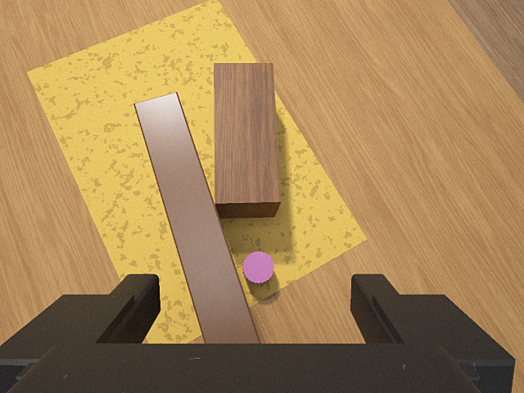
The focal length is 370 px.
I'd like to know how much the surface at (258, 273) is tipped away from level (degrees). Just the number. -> 0
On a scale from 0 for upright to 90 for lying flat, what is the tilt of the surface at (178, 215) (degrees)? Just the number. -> 90
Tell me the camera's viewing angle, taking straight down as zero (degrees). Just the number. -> 16
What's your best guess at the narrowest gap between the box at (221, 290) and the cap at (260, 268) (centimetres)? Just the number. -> 0.8
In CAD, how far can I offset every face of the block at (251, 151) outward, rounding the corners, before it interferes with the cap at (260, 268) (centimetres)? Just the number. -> 3.3
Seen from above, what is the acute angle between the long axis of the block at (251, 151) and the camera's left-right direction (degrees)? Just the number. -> 88
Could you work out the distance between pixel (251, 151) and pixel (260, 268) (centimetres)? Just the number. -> 9.5
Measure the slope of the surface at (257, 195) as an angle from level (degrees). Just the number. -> 0
